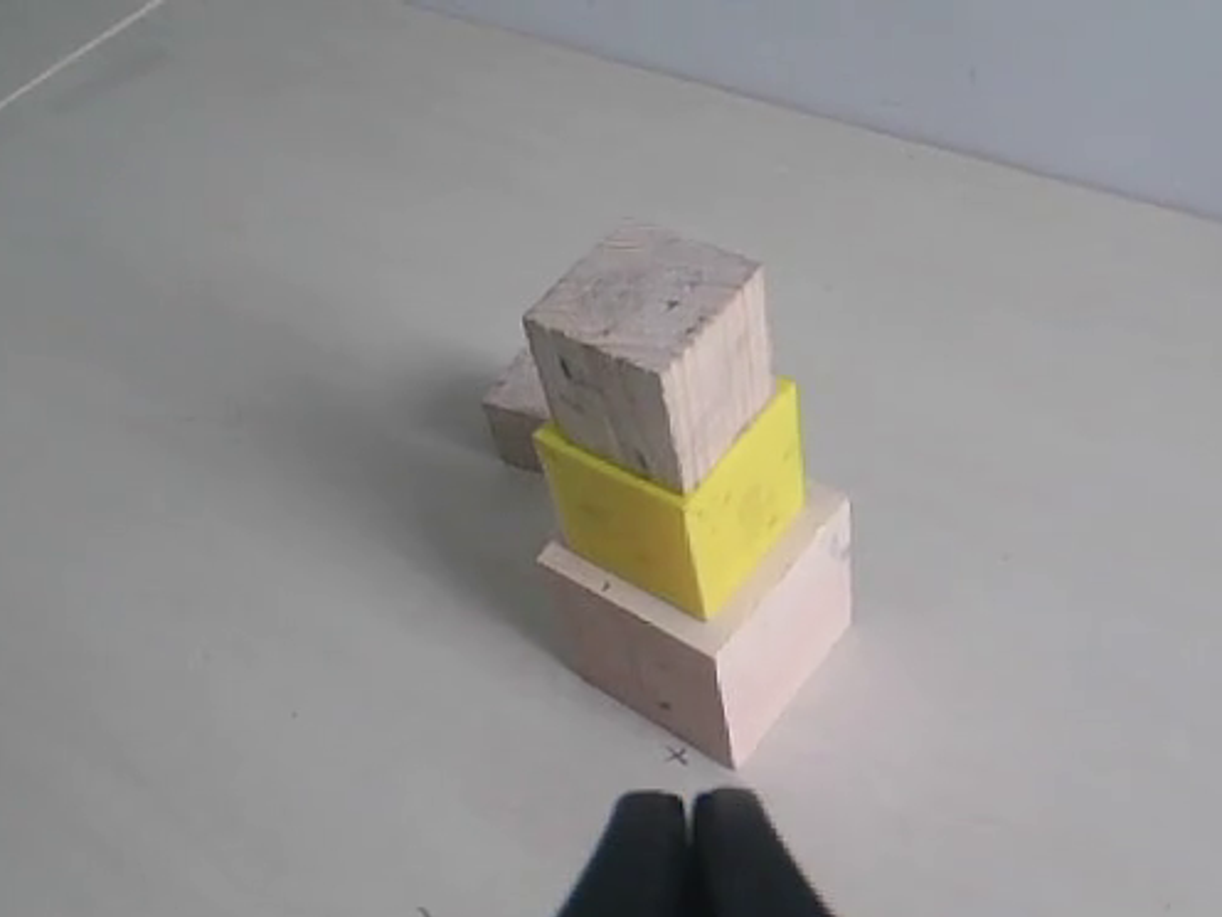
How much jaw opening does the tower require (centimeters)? 9.6cm
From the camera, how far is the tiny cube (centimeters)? 53.5cm
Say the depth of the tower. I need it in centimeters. 36.1cm
